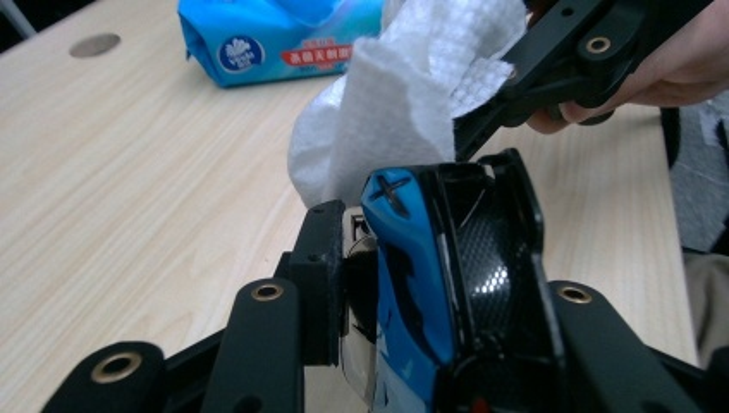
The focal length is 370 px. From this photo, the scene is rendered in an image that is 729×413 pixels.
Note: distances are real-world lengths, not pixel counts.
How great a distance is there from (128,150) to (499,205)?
0.958ft

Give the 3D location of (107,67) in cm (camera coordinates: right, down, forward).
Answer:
(-24.4, -13.1, 35.1)

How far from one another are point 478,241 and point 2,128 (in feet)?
1.31

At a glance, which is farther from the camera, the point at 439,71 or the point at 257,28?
the point at 257,28

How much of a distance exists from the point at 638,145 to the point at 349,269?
25.8 centimetres

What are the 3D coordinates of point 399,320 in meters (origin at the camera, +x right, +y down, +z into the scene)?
(0.007, 0.022, 0.070)

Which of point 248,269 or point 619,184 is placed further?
point 619,184

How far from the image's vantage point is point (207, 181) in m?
0.25

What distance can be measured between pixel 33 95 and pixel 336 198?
0.38 meters

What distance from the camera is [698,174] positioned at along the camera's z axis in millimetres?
982

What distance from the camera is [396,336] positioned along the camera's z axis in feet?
0.23

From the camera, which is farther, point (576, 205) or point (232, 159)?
point (232, 159)

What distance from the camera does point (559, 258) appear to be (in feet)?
0.66

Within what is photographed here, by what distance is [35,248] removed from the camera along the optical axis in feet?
0.74

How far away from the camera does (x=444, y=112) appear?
92 mm

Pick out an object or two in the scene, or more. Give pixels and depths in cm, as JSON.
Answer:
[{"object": "small blue toy car", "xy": [411, 284], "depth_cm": 6.9}]

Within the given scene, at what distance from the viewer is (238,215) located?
233 mm

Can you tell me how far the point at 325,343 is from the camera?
0.08m
